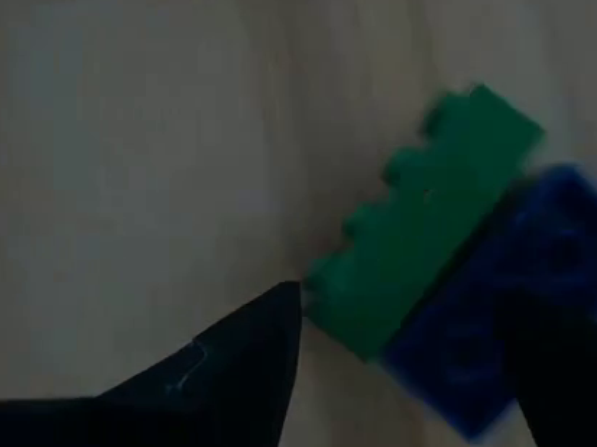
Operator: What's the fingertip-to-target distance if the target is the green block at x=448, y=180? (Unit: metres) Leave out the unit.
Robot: 0.03
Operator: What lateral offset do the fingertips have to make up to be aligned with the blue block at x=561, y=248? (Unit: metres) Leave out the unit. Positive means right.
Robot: 0.03
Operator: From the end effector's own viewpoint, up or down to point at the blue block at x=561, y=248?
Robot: up
